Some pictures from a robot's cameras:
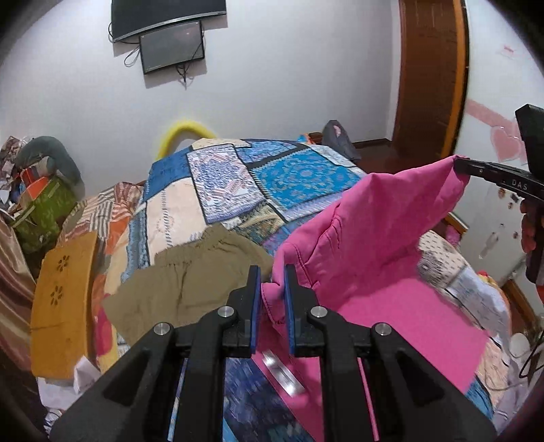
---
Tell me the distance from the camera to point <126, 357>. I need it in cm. 4.6
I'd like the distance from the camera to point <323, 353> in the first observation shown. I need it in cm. 6.1
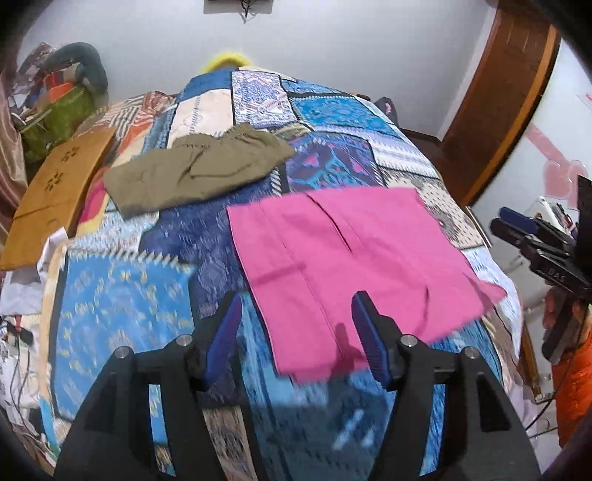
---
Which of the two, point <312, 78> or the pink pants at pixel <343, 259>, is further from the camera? point <312, 78>
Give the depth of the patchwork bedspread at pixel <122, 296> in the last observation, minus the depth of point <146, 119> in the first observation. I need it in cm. -90.2
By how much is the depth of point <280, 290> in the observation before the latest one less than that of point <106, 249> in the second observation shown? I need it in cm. 8.1
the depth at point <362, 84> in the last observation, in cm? 141.4
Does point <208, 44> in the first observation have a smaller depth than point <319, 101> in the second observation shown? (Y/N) N
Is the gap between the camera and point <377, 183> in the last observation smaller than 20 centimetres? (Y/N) N
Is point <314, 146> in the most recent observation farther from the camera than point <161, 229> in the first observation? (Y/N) N
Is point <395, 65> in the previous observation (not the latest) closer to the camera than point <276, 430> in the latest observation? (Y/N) N
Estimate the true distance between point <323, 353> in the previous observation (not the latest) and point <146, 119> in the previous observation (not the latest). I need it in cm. 151.1
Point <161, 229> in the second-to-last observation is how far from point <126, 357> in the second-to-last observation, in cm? 49.3
